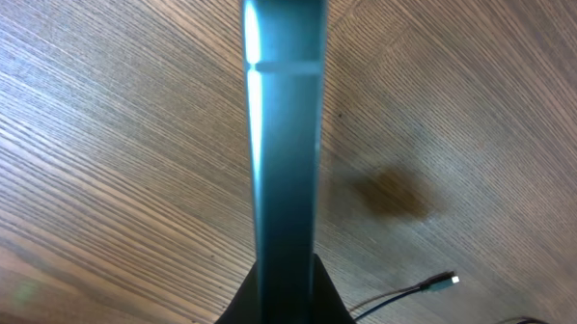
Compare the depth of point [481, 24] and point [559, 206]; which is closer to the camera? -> point [481, 24]
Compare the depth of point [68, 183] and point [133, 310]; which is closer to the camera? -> point [68, 183]
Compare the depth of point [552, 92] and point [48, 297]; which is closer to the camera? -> point [552, 92]
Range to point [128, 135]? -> 231 mm
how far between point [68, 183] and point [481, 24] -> 331 mm
